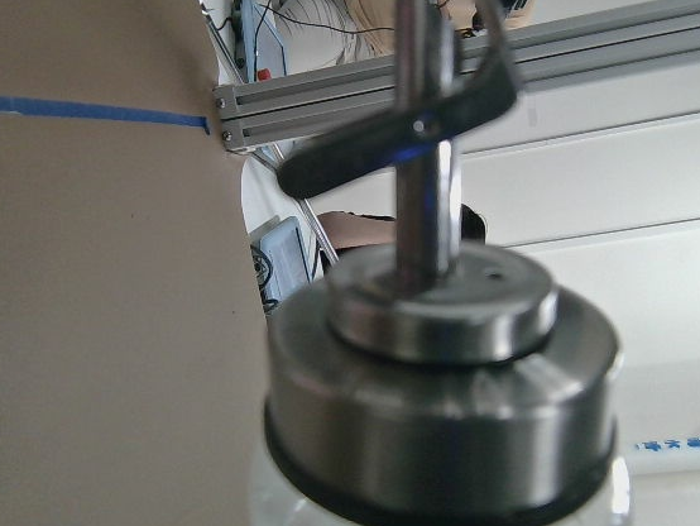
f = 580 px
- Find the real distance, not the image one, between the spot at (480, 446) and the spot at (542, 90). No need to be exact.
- That's roughly 18 inches.
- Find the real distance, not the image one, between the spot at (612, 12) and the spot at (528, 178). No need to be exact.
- That's roughly 78 inches.
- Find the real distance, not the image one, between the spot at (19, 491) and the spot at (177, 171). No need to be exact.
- That's roughly 11 inches.
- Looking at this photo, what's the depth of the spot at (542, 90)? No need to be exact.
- Approximately 21 inches.
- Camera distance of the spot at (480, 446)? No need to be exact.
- Depth: 6 inches.
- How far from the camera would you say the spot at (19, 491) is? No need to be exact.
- Maybe 12 inches.
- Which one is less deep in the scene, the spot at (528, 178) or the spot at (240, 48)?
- The spot at (240, 48), by the look of it.
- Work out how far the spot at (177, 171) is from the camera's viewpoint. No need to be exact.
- Its depth is about 20 inches.
